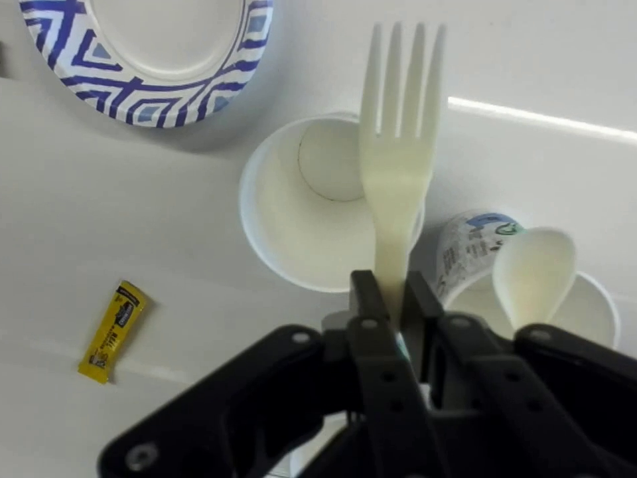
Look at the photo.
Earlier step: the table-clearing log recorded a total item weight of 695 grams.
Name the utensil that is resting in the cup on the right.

A spoon.

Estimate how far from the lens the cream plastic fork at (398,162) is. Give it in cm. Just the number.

16.0

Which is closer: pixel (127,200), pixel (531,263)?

pixel (531,263)

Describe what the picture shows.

A black gripper holds a pale plastic fork above a white surface with cups, a spoon, a blue-patterned plate and a small yellow packet.

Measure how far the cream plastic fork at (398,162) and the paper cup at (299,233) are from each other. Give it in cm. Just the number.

11.7

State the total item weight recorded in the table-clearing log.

The recorded total item weight was 695 grams.

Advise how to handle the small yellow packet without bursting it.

Grip it gently, without squeezing hard.

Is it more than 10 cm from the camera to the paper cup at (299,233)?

Yes

